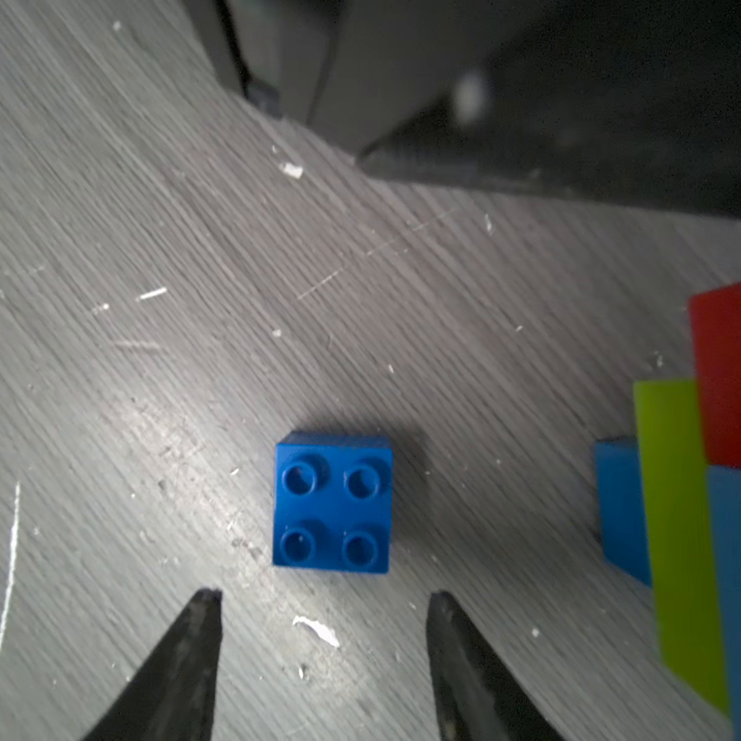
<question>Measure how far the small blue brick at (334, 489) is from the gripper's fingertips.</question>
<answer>2.5 centimeters</answer>
